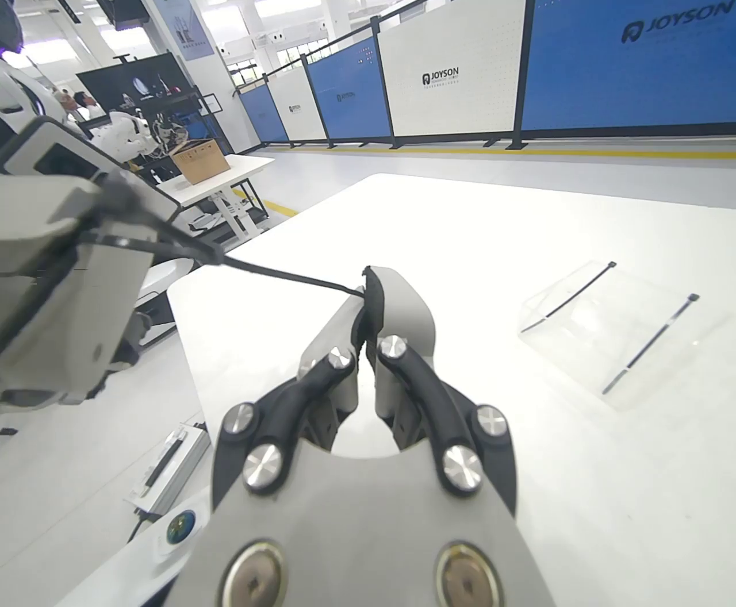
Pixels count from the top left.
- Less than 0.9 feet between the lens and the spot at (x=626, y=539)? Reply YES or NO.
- YES
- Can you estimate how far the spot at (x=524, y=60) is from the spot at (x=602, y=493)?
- 8.5 feet
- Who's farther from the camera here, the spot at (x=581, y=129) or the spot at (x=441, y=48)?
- The spot at (x=441, y=48)
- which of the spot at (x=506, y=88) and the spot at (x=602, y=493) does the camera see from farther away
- The spot at (x=506, y=88)
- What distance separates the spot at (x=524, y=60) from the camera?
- 5.9 feet
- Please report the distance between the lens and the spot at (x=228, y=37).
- 14.0 feet
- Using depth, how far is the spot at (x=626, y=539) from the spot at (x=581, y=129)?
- 8.2 feet
